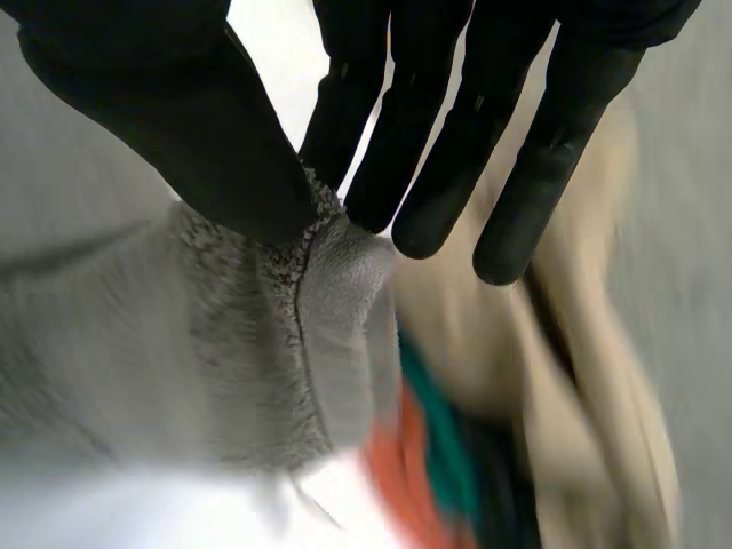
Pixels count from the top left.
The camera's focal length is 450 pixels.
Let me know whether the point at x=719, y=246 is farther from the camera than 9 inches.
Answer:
yes
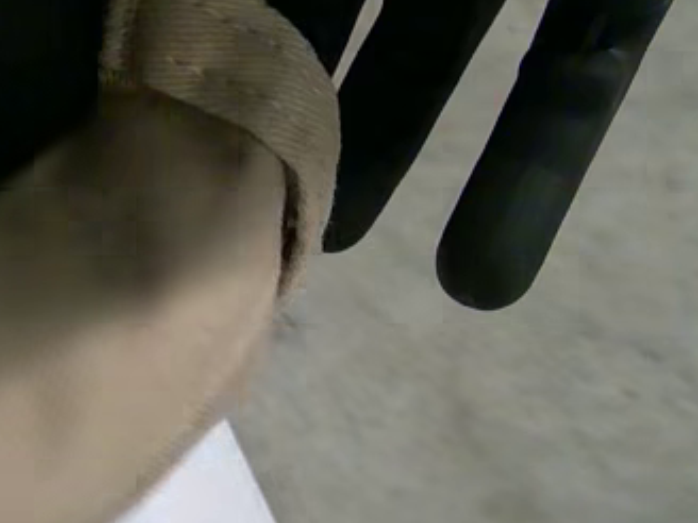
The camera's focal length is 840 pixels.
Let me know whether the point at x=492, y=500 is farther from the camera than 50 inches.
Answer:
no
